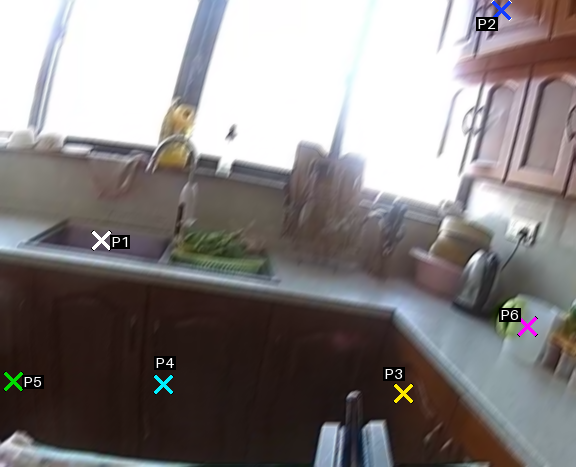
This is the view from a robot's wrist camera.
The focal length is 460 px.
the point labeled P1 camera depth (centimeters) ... 157
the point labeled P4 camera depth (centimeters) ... 128
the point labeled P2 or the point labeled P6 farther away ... point labeled P2
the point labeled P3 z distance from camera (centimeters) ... 114
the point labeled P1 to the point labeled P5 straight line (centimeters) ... 58
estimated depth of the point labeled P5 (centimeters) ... 121
